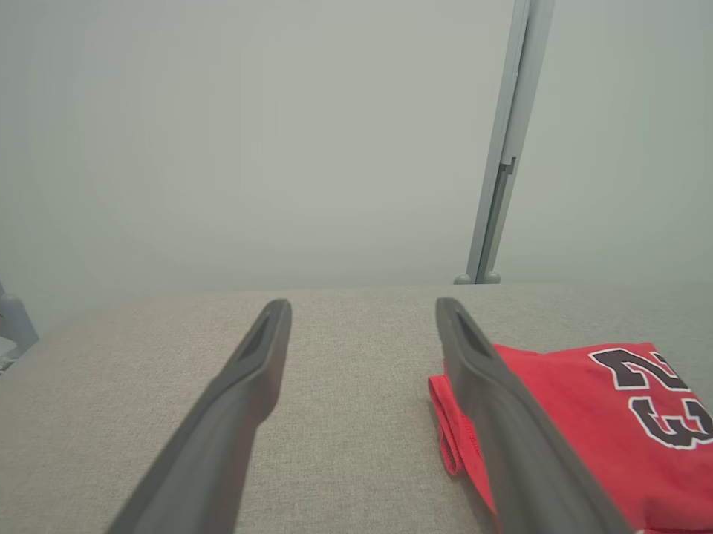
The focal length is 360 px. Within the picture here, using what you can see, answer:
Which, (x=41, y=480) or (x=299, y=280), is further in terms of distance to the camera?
(x=299, y=280)

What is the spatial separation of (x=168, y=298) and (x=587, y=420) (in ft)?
1.620

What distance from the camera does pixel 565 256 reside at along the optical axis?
0.854 metres

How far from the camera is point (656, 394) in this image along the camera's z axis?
26.5cm

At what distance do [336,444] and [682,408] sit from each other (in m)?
0.272

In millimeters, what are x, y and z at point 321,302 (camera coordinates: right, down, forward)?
(-45, 47, 473)

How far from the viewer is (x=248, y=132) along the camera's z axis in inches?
26.36

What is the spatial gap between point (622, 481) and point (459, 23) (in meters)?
0.703

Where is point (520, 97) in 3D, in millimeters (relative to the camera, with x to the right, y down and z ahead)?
(319, -332, 698)

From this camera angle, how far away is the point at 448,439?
0.845ft

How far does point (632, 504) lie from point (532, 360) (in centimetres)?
11.5

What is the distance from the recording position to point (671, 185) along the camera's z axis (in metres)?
0.788

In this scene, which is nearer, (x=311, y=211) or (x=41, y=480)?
(x=41, y=480)

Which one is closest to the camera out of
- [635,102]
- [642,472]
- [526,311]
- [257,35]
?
[642,472]

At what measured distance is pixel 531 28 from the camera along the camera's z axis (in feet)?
2.140

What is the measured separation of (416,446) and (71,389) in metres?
0.314

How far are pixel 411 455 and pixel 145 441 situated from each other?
0.664ft

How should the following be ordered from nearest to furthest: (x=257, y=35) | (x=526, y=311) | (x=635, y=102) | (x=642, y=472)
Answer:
1. (x=642, y=472)
2. (x=526, y=311)
3. (x=257, y=35)
4. (x=635, y=102)

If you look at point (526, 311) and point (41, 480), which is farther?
point (526, 311)

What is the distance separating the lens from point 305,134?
681mm

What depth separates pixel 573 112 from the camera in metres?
0.713

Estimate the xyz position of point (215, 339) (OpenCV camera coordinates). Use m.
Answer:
(-0.152, 0.078, 0.394)

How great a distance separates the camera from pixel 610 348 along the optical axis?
0.976ft
